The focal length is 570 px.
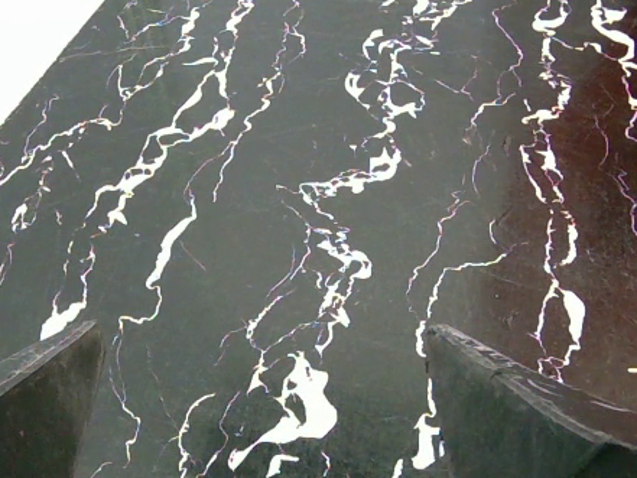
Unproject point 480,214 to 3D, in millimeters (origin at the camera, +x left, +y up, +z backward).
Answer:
(-84, 12, -304)

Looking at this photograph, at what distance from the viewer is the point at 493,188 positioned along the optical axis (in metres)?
0.315

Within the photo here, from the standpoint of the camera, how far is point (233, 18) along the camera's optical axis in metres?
0.424

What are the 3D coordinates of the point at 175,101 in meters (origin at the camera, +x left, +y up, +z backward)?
(0.093, 0.089, -0.363)

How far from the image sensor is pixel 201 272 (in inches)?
10.97

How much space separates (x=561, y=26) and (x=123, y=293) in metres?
0.345

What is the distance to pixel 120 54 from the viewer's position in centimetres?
39.7

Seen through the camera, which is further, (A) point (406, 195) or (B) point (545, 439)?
(A) point (406, 195)

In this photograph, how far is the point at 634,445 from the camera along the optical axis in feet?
0.247

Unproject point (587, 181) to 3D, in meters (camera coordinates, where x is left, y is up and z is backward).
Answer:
(-0.144, 0.031, -0.318)

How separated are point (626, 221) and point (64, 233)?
294 mm

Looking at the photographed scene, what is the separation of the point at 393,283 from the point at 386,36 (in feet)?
0.683

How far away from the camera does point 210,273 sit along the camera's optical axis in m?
0.278

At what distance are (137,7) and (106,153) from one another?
16.5 centimetres

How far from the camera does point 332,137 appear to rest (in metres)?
0.340

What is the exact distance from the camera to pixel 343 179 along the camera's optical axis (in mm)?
319

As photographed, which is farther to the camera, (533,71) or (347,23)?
(347,23)

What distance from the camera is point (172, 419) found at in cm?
23.1

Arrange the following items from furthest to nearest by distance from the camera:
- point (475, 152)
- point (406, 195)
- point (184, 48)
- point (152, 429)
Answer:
point (184, 48), point (475, 152), point (406, 195), point (152, 429)

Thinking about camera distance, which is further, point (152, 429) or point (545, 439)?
point (152, 429)

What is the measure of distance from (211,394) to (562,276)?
0.175 m

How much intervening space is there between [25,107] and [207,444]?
26.5 centimetres

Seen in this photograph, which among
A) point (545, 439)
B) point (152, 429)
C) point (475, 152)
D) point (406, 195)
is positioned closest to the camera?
point (545, 439)
